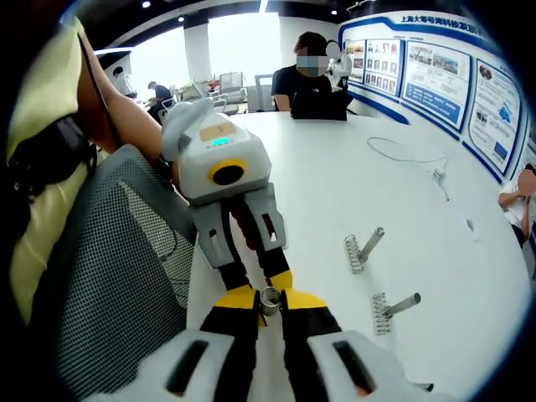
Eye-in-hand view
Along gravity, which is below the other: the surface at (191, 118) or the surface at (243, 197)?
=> surface at (243, 197)
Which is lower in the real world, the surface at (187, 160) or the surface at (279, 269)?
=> surface at (279, 269)
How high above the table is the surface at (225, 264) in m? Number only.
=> 0.063
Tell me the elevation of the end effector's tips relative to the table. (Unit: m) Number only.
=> 0.064
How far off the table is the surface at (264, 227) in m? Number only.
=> 0.073
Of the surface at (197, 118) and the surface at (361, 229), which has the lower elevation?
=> surface at (361, 229)
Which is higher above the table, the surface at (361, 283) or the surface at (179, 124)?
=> surface at (179, 124)
